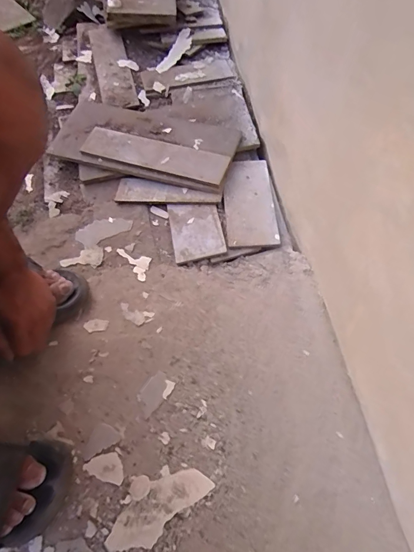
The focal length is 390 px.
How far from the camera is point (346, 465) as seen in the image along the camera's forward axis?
1.570ft

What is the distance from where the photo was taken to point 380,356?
0.436m

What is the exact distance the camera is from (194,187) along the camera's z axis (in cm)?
69.8

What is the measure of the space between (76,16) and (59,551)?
114.9 cm

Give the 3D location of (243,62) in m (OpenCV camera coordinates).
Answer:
(0.080, -0.463, 0.837)

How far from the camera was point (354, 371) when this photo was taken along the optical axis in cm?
51.0

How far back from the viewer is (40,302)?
53.5 cm

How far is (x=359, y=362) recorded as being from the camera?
0.498 metres

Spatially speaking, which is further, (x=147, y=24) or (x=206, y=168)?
(x=147, y=24)

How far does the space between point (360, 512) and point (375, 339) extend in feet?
0.681

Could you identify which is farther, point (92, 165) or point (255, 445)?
point (92, 165)

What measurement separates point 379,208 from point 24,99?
1.097ft

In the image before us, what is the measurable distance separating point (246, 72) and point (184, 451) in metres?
0.751

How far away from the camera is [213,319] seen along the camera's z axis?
578 mm

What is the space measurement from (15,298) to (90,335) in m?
0.115

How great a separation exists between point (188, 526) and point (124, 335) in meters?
0.256

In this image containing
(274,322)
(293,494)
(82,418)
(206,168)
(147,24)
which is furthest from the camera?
(147,24)

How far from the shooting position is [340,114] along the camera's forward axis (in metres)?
0.434

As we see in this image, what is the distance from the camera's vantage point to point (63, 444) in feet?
1.603

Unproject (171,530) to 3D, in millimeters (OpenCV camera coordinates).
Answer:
(-42, 298, 452)

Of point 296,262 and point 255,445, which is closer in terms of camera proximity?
point 255,445

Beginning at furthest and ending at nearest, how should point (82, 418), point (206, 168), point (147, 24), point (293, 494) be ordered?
point (147, 24) → point (206, 168) → point (82, 418) → point (293, 494)

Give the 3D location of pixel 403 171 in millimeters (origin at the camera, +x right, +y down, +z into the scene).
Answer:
(182, -97, 358)
